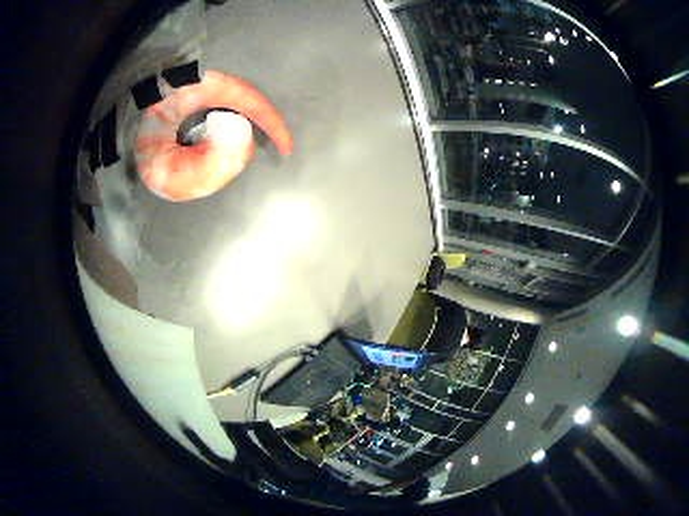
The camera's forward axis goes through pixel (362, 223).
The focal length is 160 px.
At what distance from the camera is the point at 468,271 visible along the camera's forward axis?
10.590 feet

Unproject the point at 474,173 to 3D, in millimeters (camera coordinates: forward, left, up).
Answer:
(2988, -2351, 889)

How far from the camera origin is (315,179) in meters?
0.225

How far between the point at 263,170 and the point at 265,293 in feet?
0.542

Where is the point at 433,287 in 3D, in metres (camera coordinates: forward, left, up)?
(1.700, -0.804, -0.849)

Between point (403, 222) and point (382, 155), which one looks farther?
point (403, 222)

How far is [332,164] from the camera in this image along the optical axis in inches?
9.59

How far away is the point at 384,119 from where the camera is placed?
1.035 ft

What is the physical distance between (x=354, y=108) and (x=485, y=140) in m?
3.463

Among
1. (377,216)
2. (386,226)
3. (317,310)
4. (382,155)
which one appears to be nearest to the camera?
(317,310)

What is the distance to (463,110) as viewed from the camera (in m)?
2.047

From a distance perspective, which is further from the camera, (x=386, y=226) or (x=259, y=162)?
(x=386, y=226)

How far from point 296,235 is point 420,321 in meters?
0.959

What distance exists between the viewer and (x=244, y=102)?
0.094 metres

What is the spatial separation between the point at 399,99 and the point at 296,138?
30.0cm

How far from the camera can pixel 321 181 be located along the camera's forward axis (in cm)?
23.5

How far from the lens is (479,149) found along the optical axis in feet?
8.782

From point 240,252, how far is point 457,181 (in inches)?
137.51

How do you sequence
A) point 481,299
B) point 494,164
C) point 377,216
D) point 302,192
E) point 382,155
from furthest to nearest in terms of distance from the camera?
point 481,299 → point 494,164 → point 377,216 → point 382,155 → point 302,192

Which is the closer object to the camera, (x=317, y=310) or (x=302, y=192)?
(x=302, y=192)

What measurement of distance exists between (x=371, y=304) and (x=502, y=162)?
3562 mm

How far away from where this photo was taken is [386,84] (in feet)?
0.973

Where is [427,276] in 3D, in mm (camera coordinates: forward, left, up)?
(1717, -717, -712)
